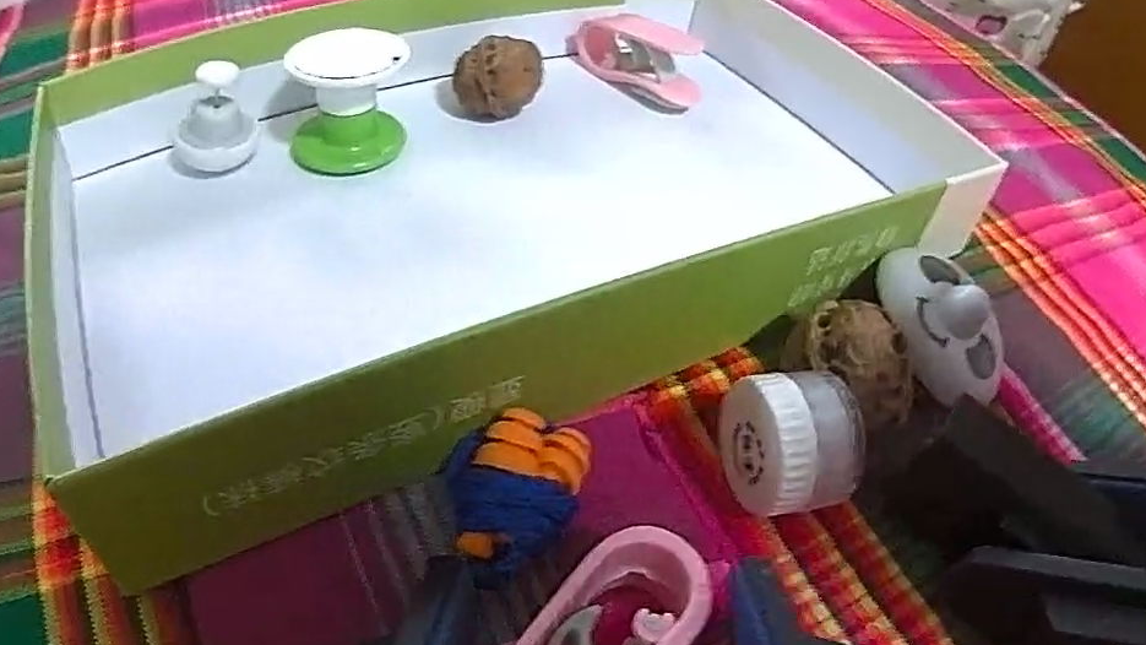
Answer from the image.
(1) Exchanging the blue-orange knot toy with the white jar, does the white jar travel toward the image's right or left side?
Solution: Left.
(2) If the walnut were moved to exactly where the white jar is, would it look bigger in the photo?
Solution: Yes.
(3) Measuring x from the photo's centre, increasing to the right, is the white jar's horizontal error negative or positive?
Solution: Positive.
(4) Looking at this photo directly, which side of the picture is the green-white stand seen at x=347, y=106 on, left or right?
Solution: Left.
